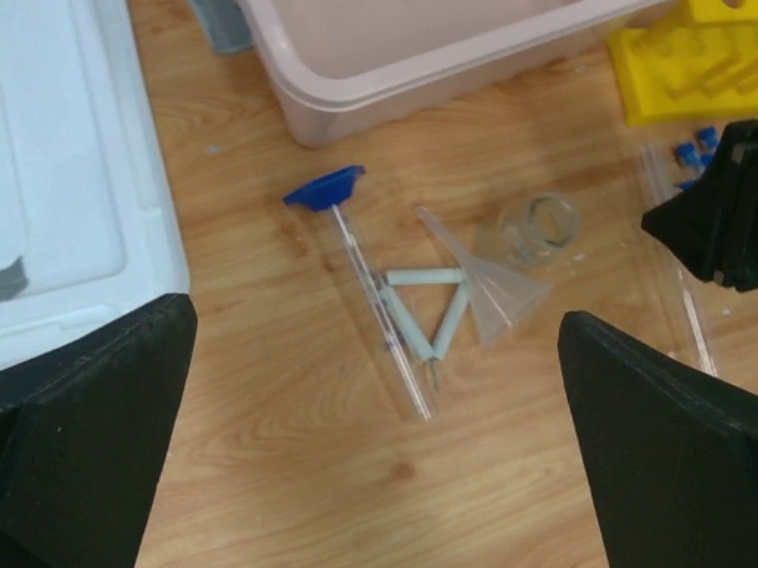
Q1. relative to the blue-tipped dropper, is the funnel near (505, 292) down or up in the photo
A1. Down

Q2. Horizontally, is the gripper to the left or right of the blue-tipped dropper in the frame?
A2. Right

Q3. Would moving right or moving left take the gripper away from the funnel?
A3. Left

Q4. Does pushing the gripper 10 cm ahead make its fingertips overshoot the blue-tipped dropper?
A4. No

